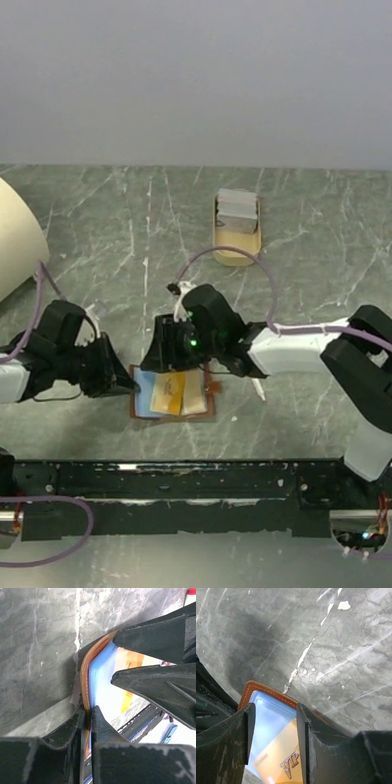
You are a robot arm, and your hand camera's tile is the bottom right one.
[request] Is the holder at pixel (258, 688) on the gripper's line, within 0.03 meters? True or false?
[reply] True.
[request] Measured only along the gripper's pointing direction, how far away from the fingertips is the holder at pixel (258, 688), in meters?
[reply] Roughly 0.019 meters.
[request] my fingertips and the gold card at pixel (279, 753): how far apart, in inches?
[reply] Roughly 1.9 inches.
